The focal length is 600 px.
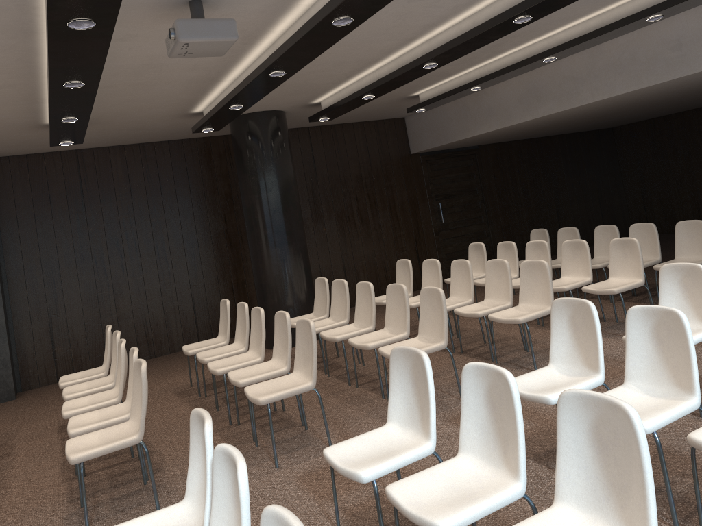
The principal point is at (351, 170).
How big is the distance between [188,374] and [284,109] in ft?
11.8

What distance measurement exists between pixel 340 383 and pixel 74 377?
8.88ft

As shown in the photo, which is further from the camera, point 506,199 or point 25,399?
point 506,199

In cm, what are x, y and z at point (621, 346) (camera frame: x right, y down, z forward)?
(251, 163, 557)

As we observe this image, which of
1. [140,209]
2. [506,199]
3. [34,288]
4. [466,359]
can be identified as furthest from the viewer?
[506,199]

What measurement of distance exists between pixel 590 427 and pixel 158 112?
236 inches

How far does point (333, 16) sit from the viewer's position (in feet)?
12.7

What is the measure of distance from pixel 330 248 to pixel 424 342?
514cm

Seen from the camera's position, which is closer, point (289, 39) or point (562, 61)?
point (289, 39)

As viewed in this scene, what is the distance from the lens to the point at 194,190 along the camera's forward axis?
9279 millimetres

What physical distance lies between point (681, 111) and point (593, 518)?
11.6 m

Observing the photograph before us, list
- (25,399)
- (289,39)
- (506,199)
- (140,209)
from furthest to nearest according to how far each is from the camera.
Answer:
(506,199), (140,209), (25,399), (289,39)

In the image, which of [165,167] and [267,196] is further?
[165,167]

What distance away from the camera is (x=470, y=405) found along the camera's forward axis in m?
2.79

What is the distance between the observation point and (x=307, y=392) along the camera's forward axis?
5.78 m

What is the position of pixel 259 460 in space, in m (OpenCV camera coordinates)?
(-0.66, 2.10, 4.34)

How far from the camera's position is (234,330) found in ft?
30.4

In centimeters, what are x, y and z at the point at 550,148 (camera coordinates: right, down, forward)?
(422, -45, 1269)

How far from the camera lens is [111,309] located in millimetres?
8549

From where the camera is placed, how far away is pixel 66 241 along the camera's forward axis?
841cm

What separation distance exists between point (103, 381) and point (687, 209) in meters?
11.4

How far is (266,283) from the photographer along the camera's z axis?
313 inches

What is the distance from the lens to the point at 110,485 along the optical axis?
433cm
